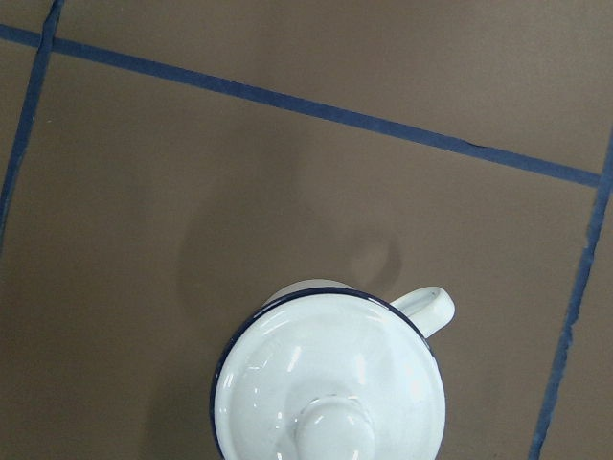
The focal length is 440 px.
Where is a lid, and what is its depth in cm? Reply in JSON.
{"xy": [329, 376], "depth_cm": 18.4}
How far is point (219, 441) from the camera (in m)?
0.191
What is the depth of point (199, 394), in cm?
30.7
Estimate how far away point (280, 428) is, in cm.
18.5
